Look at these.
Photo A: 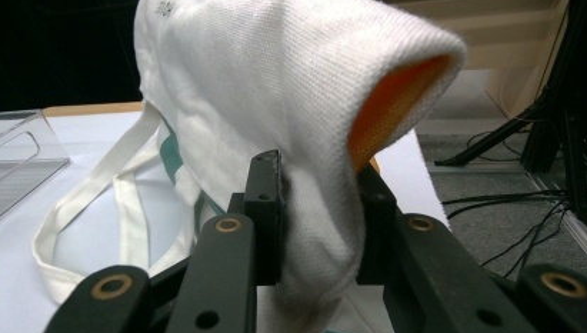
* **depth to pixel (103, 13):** 1.29 meters
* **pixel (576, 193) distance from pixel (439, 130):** 0.71 meters
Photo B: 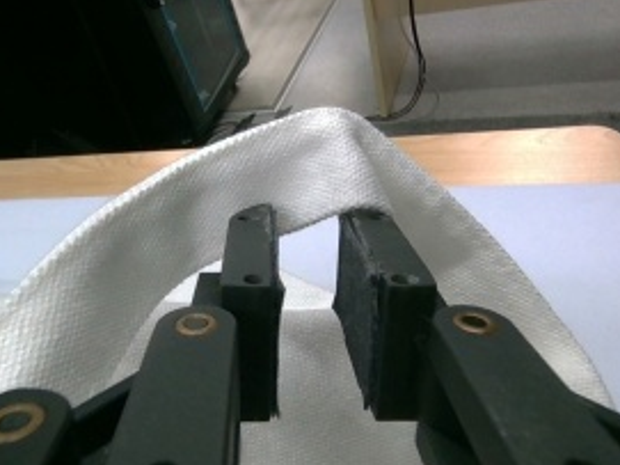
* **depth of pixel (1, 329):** 0.09 meters
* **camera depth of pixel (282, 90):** 1.98 meters
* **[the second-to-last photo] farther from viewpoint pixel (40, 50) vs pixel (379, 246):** Pixel (40, 50)
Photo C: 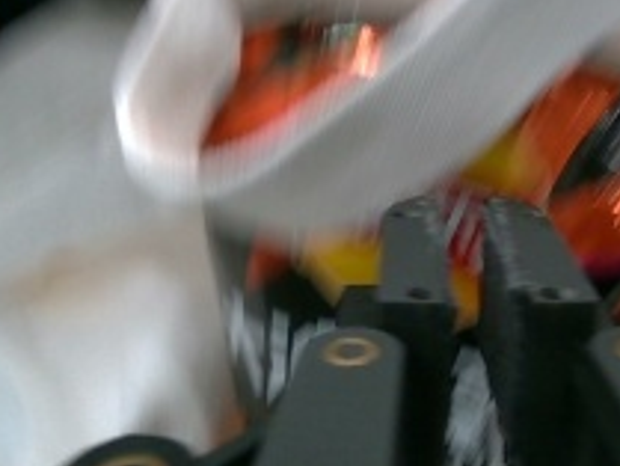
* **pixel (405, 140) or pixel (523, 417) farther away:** Pixel (405, 140)
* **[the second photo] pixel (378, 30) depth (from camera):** 1.49 meters
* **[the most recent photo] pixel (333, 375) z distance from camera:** 0.07 meters
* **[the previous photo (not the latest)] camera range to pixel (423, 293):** 0.08 meters
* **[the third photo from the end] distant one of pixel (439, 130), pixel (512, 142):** Pixel (439, 130)
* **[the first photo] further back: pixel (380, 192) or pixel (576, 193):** Pixel (576, 193)
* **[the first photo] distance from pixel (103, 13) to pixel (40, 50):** 0.33 meters
